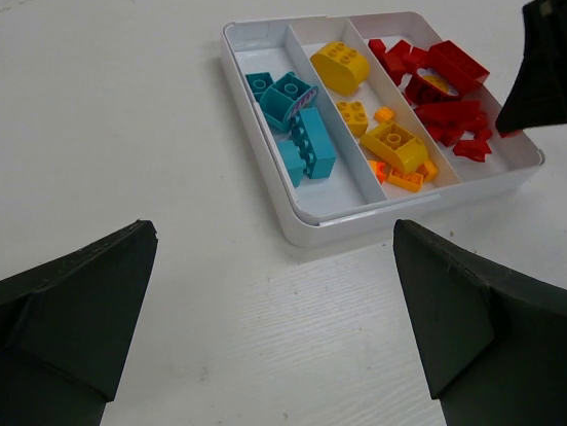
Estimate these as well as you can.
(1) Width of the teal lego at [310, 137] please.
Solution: 30 millimeters
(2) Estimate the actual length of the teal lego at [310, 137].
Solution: 71 millimeters
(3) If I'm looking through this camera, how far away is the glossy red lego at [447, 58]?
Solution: 445 millimeters
